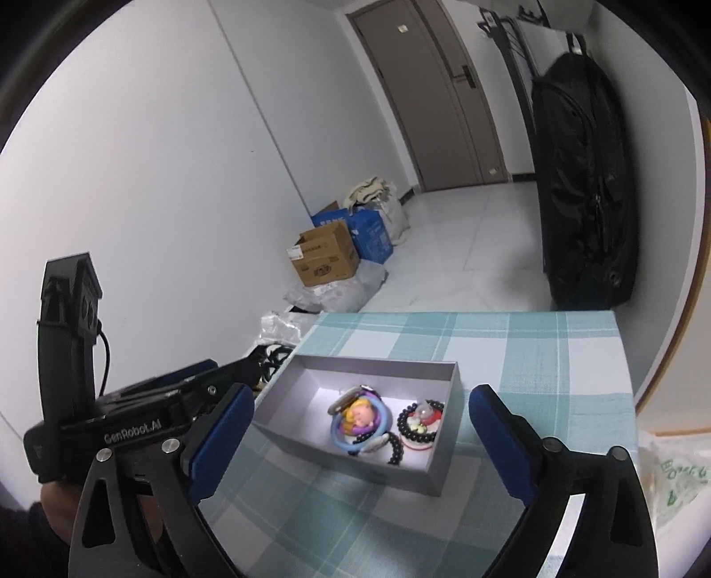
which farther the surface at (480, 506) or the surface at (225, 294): the surface at (225, 294)
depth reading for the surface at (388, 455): 0.224 metres
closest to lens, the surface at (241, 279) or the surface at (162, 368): the surface at (162, 368)
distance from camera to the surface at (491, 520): 0.141 metres
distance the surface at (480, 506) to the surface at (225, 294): 1.132 metres
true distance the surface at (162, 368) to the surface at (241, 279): 0.508 metres
